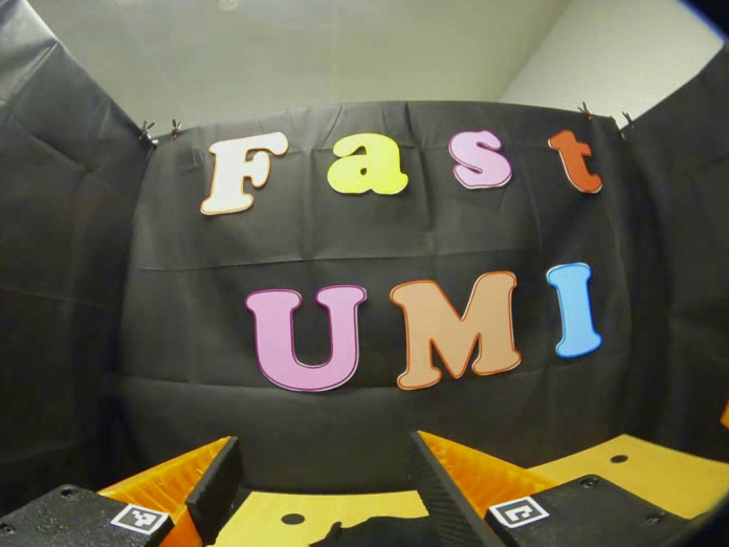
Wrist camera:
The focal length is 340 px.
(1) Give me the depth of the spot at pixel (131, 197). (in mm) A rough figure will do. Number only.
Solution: 875
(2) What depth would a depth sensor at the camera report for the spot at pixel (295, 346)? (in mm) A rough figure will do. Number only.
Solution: 821
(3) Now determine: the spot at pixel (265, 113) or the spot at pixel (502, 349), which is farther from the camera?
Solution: spot at pixel (265, 113)
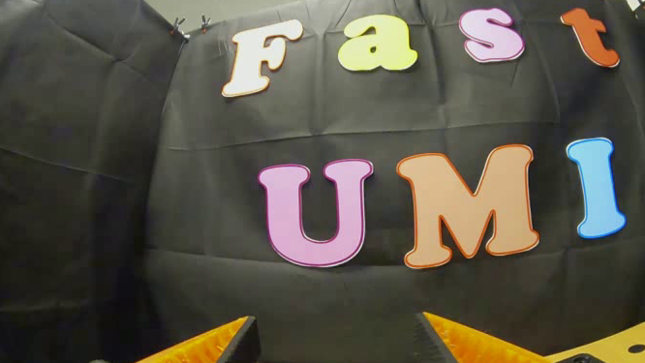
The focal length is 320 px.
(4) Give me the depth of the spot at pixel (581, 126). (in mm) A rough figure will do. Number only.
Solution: 552
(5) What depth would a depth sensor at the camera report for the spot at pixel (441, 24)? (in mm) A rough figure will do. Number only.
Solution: 771
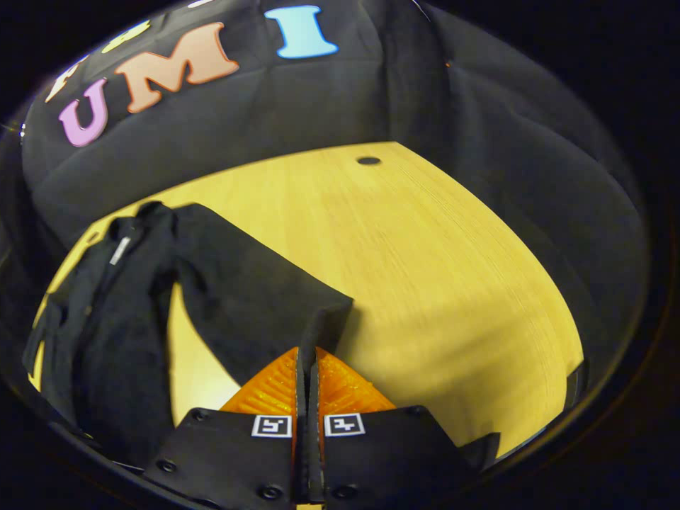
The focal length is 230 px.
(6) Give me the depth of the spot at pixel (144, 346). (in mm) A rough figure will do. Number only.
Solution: 168
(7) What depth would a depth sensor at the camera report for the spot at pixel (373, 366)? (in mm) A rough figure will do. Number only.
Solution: 169
